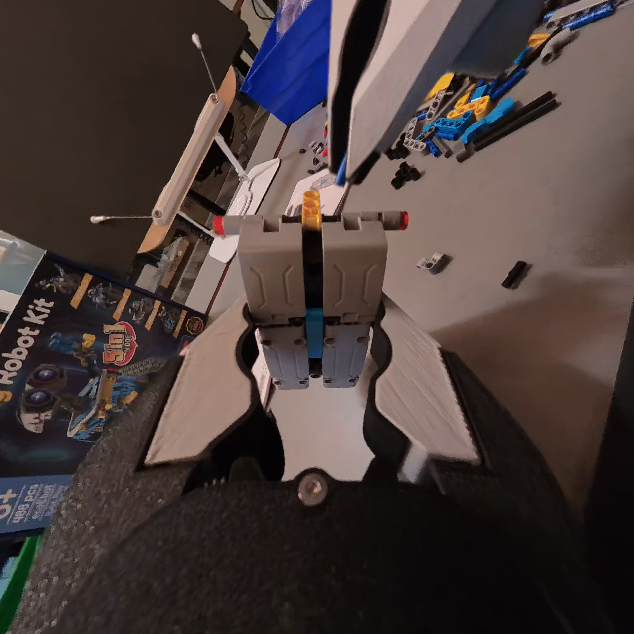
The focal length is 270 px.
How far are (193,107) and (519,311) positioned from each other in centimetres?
50.2

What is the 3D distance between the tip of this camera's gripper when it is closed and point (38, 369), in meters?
0.386

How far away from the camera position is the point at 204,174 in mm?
2357

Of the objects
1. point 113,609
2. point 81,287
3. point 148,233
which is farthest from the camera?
point 148,233

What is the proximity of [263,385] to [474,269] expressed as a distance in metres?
0.215

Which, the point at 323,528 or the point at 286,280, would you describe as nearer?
the point at 323,528

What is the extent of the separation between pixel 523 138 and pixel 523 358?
15.1 cm

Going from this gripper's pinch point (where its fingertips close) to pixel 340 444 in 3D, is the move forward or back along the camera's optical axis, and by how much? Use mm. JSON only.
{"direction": "forward", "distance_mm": 43}

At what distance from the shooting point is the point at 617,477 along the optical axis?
0.095 meters

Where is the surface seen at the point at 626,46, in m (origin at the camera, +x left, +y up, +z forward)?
(-0.179, 0.156, 0.154)

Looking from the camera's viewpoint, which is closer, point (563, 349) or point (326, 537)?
point (326, 537)

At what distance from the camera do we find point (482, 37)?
0.273 feet

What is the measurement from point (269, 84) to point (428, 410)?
584mm

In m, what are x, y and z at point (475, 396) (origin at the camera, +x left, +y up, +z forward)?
(-0.045, -0.023, 0.075)

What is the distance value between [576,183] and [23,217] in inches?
23.65

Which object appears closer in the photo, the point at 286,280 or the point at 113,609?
the point at 113,609

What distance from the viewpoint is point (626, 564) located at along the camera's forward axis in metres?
0.086

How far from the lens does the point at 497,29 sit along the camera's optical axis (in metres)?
0.084

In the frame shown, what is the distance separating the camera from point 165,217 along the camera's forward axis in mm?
410

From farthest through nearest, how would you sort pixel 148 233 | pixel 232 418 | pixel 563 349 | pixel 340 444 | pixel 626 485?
1. pixel 148 233
2. pixel 340 444
3. pixel 563 349
4. pixel 626 485
5. pixel 232 418

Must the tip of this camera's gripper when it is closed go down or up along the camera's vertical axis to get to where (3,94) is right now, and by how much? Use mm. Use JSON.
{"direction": "up", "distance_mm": 276}

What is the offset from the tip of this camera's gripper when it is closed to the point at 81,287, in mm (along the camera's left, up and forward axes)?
(311, 24, 199)

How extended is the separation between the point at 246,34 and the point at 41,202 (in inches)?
15.37

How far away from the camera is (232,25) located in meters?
0.399

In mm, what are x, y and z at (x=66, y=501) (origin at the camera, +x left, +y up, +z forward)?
(50, -37, 53)

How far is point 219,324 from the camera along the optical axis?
105 mm

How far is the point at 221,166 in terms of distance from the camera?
7.751 feet
